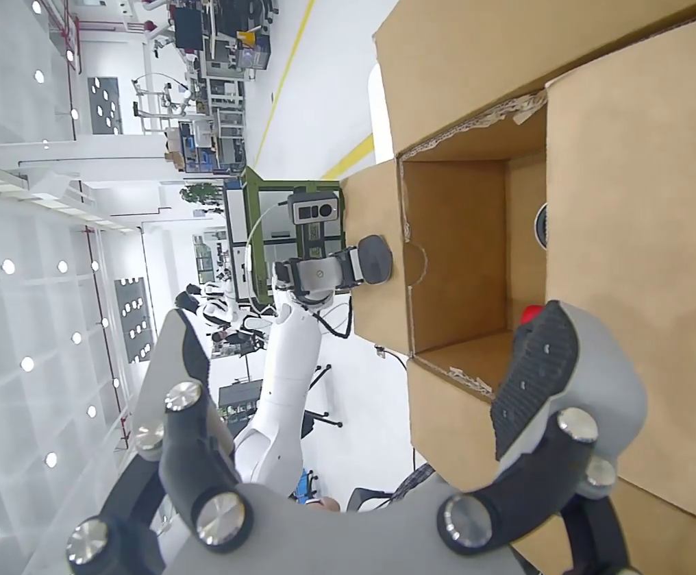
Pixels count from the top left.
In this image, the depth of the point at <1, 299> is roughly 432 centimeters.
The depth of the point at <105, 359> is 620 centimeters.
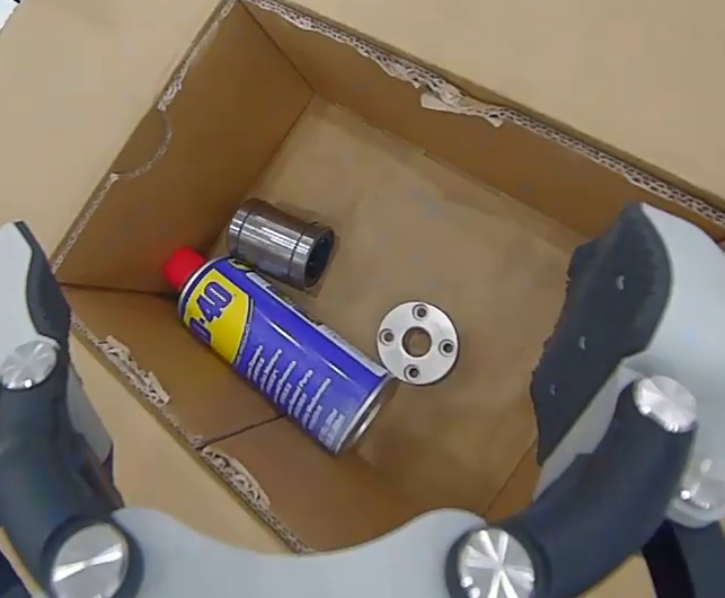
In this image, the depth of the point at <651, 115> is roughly 23 centimeters.
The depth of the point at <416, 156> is 42 centimeters.
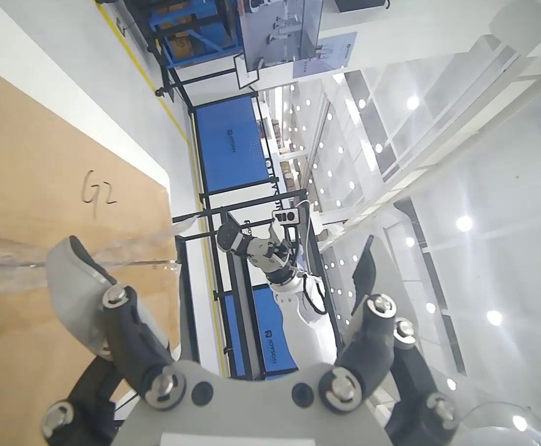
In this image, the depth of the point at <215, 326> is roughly 285 centimeters.
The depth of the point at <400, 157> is 481 centimeters.
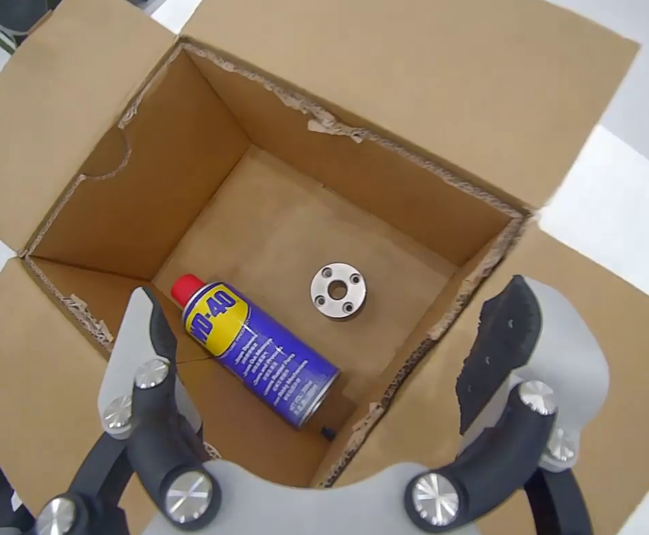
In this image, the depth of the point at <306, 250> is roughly 37 centimeters.
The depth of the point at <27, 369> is 23 centimeters.
